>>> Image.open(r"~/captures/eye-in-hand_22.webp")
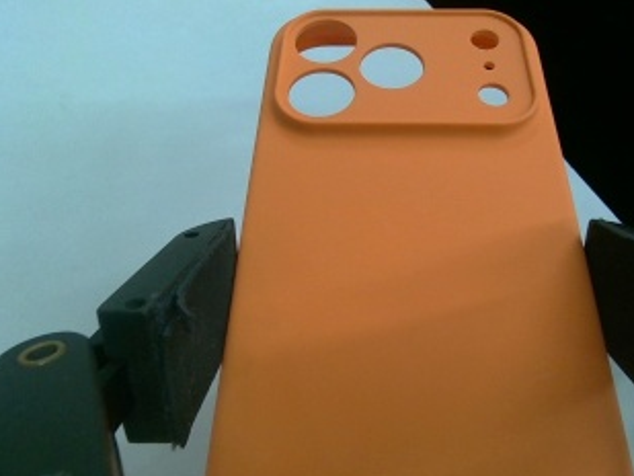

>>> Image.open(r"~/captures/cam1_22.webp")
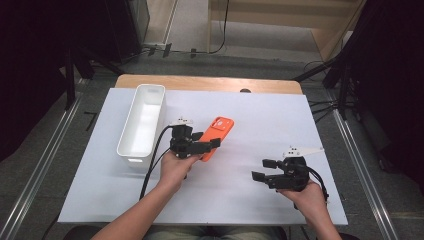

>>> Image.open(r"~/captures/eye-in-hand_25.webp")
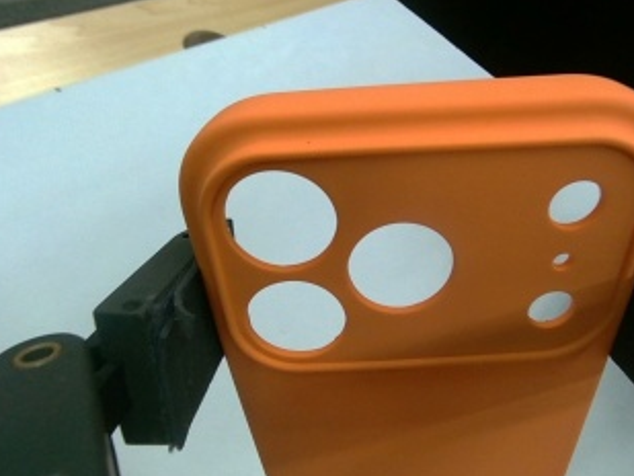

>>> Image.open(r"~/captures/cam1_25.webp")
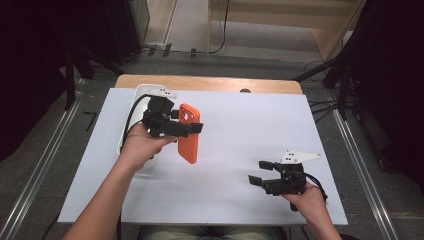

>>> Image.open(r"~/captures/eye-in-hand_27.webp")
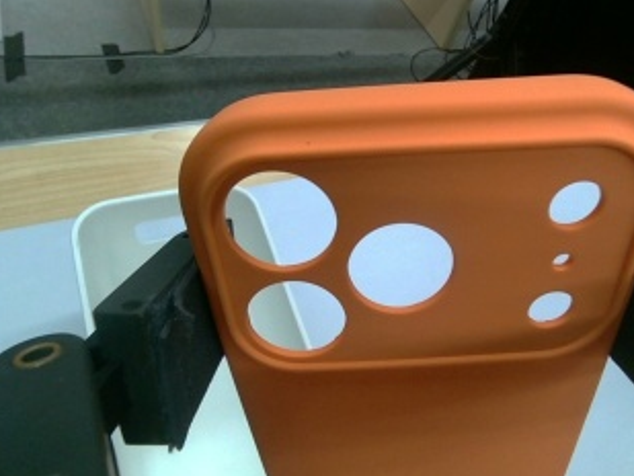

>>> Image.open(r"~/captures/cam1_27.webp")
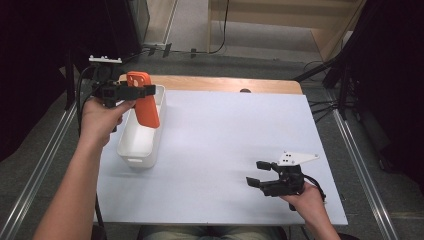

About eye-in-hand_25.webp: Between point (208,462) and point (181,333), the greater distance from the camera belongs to point (208,462).
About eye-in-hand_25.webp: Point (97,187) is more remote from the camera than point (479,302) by 0.237 metres.
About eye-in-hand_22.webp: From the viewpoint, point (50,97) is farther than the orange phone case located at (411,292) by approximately 0.120 metres.
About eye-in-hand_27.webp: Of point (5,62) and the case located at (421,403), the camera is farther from point (5,62).
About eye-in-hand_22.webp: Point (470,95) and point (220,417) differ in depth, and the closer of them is point (220,417).
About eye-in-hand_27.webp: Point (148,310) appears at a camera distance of 0.069 metres.
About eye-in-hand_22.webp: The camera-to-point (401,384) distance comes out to 0.073 metres.
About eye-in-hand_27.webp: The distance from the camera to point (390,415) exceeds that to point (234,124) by 0.025 metres.
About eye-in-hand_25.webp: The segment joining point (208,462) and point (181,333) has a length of 0.195 metres.
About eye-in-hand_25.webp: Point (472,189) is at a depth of 0.067 metres.
